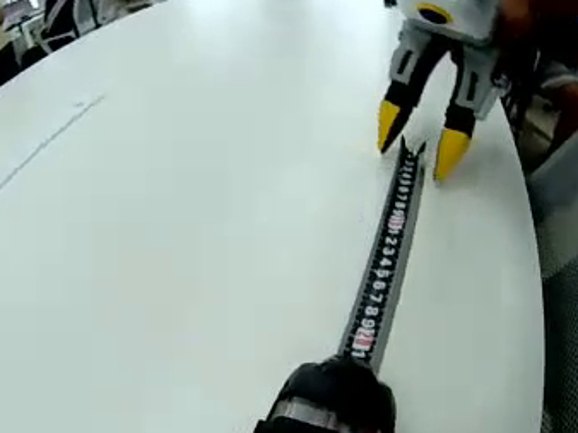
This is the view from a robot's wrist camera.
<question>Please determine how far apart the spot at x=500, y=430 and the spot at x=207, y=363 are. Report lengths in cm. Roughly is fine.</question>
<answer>around 18 cm</answer>
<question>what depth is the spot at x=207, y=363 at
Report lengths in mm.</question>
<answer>around 197 mm</answer>
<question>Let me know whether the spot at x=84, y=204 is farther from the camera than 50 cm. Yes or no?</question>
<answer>no</answer>
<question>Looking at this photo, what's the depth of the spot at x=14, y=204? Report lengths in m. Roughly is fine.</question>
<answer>around 0.33 m</answer>
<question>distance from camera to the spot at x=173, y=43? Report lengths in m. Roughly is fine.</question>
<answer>around 0.70 m</answer>
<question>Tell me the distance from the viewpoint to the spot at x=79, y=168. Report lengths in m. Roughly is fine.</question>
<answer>around 0.36 m</answer>
